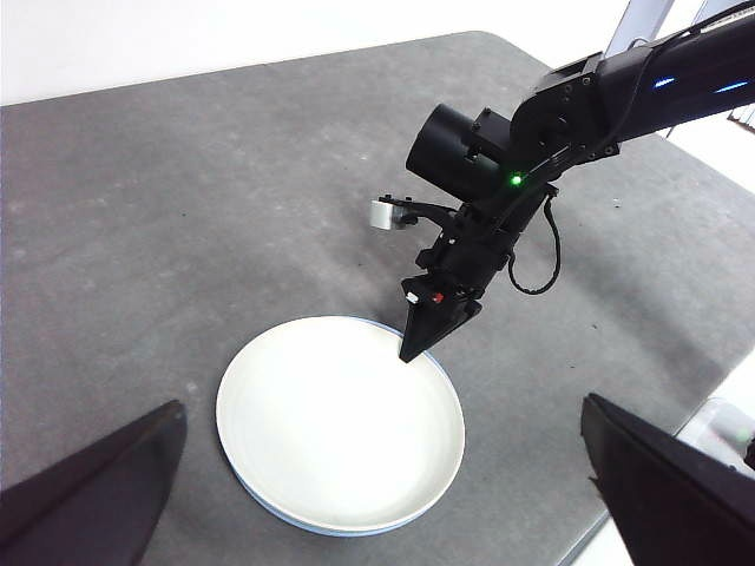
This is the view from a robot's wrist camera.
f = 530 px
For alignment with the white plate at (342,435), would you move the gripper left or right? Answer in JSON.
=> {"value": "left"}
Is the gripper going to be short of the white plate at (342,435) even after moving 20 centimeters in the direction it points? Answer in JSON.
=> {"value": true}
